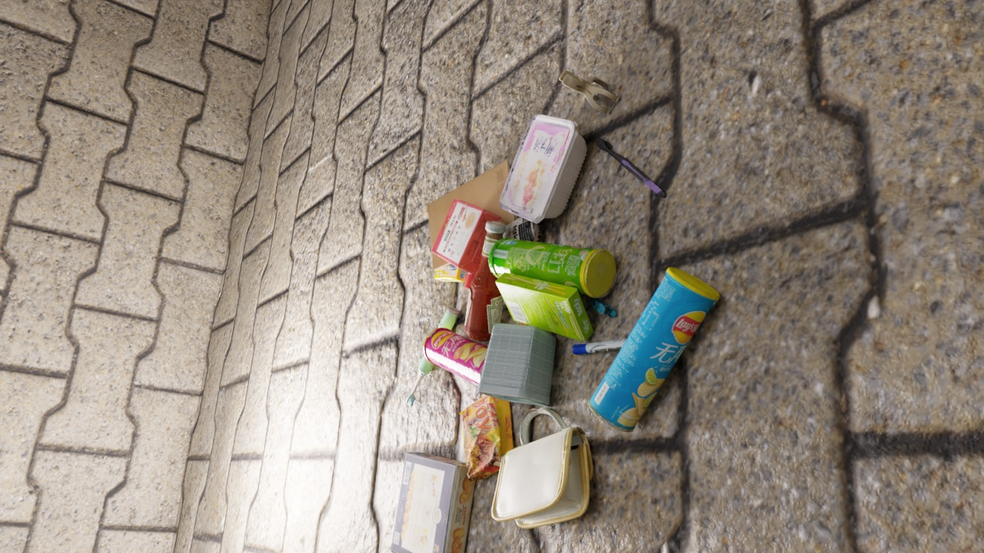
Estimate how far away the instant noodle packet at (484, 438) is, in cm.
116.3
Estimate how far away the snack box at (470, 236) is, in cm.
128.1
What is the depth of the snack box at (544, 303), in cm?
107.3
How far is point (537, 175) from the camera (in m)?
1.150
